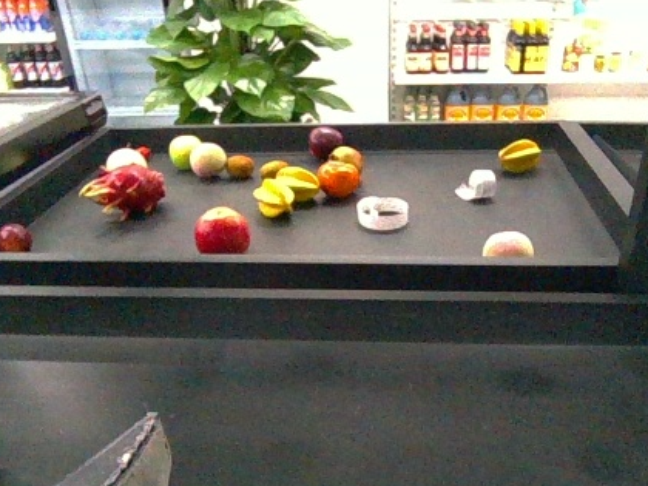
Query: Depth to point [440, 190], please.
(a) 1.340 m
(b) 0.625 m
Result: a
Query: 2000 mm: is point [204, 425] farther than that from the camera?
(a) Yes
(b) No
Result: b
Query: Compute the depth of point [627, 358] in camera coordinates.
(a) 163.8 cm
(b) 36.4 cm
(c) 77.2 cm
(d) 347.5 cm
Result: c
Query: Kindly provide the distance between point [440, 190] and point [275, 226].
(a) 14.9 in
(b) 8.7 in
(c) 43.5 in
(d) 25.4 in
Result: a
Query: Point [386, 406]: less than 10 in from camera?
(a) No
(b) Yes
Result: a
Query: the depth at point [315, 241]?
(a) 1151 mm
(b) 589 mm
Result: a
